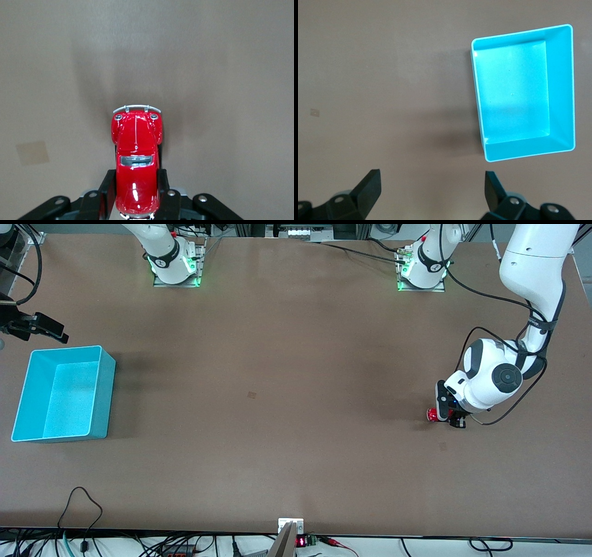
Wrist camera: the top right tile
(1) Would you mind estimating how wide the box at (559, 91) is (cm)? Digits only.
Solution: 24.4
